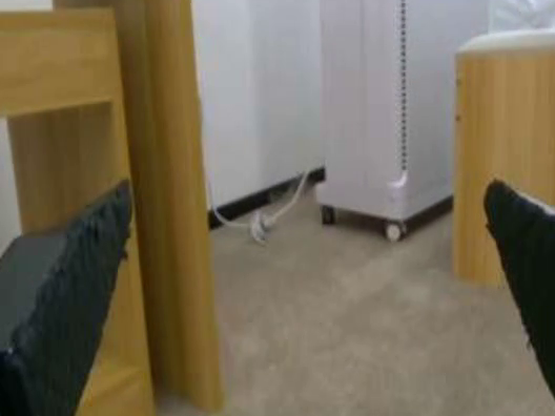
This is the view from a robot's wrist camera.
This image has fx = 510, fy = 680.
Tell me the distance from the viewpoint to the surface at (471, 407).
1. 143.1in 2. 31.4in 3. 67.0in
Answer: 2.
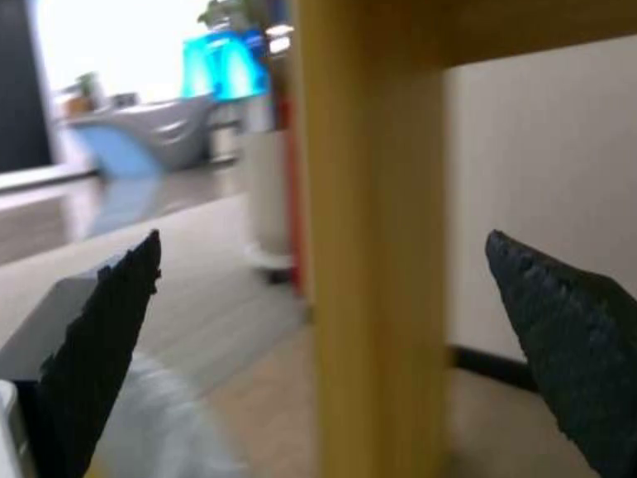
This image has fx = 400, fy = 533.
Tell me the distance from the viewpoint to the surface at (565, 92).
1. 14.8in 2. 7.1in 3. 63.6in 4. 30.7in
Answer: 4.
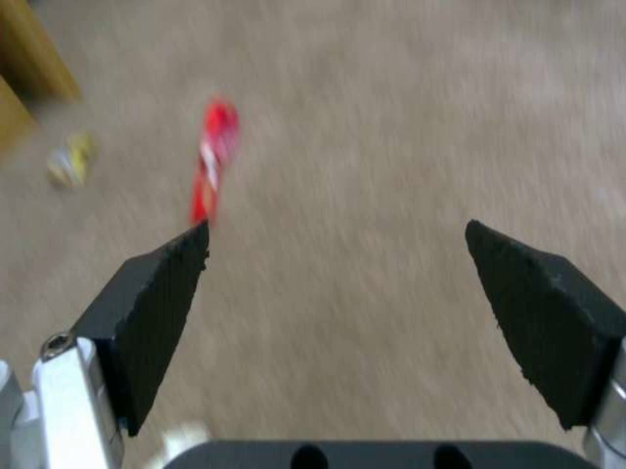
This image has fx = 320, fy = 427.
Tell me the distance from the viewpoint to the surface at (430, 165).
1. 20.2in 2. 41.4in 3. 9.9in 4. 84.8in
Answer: 1.
